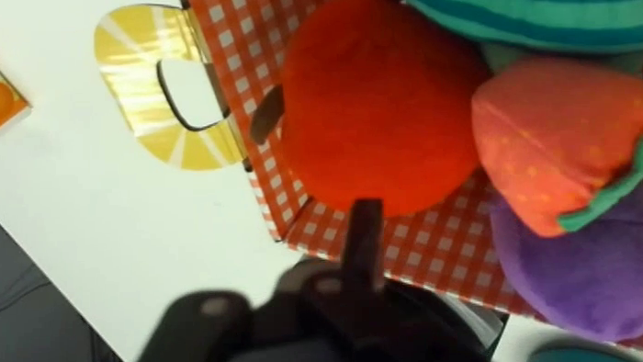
Between point (178, 152) and point (536, 222), what's closest to the camera? Answer: point (536, 222)
quick q: point (147, 280) under 50 in from the cam? True or false? Answer: True
Could you estimate how far the plush toys at (348, 74) is from the camera? (Unit: inches) Number only. Answer: 8.8
how far behind point (578, 146), depth-wise, is point (39, 100)? (Unit: inches) Number only. Answer: 15.5
Estimate the camera's range to point (4, 81). (Unit: inches) Number only. Answer: 22.3
What depth would a depth sensor at the camera report for point (178, 215)? (Unit: inches) Number only. Answer: 23.2
